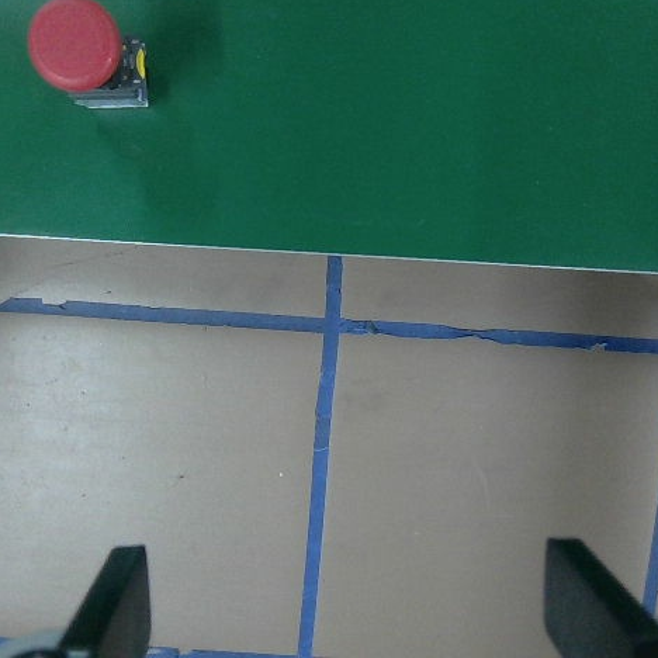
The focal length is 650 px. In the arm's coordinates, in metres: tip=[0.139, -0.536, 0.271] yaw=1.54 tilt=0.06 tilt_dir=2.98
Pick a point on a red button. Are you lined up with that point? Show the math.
Red button: at (73, 35)
Spot straight below the gripper: (310, 386)
Gap right in the picture ≈ -0.105 m
Gap up in the picture ≈ 0.180 m
Picture right, in the arm's axes = (cos(yaw), sin(yaw)) = (cos(1.54), sin(1.54)) = (0.031, 1.000)
Picture up, in the arm's axes = (-sin(yaw), cos(yaw)) = (-1.000, 0.031)
Move = gap right * picture right + gap up * picture up = -0.105 * (0.031, 1.000) + 0.180 * (-1.000, 0.031) = (-0.183, -0.099) m
Goal = tip + move = (0.139, -0.536) + (-0.183, -0.099) = (-0.044, -0.635) m
Distance to move = sqrt((-0.183)^2 + (-0.099)^2) = 0.208 m
Lined up (within 0.02 m)? 0.208 >= 0.02, so no
